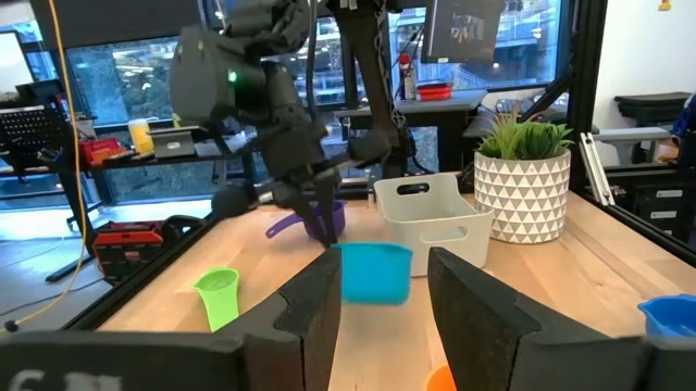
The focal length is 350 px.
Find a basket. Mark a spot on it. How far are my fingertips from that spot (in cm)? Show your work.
Where the fingertips would meet: pixel (383, 260), depth ≈ 11.0 cm
Basket: pixel (426, 226), depth ≈ 42.6 cm
Ahead = object depth − fingertip depth = 42.6 − 11.0 = 31.6 cm
Right of the fingertips ≈ 8.1 cm
Down from the fingertips ≈ 1.4 cm
Total distance = √(ahead² + right² + down²) = √(31.6² + 8.1² + 1.4²) = 32.7 cm
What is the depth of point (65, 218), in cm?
351.1
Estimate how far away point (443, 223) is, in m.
0.425
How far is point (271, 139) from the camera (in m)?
0.335
